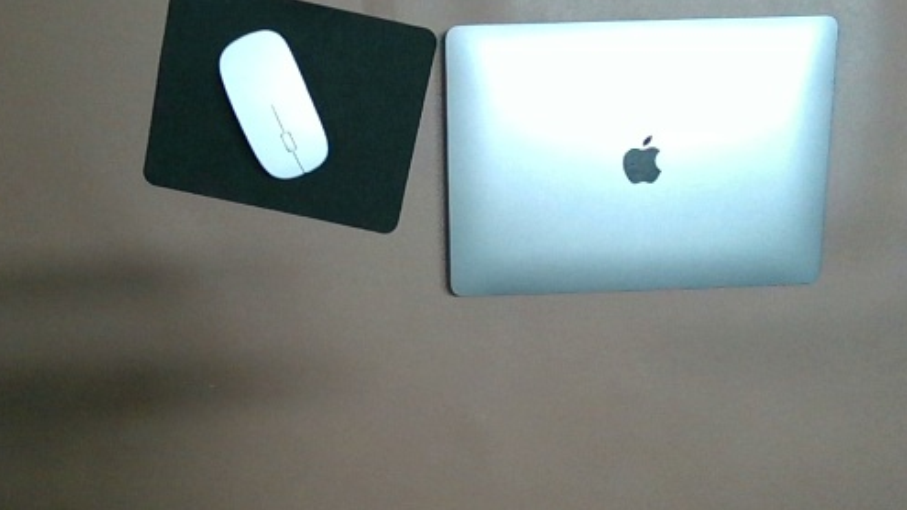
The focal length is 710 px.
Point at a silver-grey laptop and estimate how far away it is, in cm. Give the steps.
Position in the image: (629, 155)
Edges: (448, 161), (827, 150)
Size in pixels = √((827 − 448)² + (161 − 150)²) = 379 px
Actual size ≈ 30.0 cm
Depth = focal length × actual size ÷ size in pixels = 710 × 30.0 ÷ 379 = 56.2 cm
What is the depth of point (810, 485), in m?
0.62
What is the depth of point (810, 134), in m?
0.55
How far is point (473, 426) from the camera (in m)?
0.60
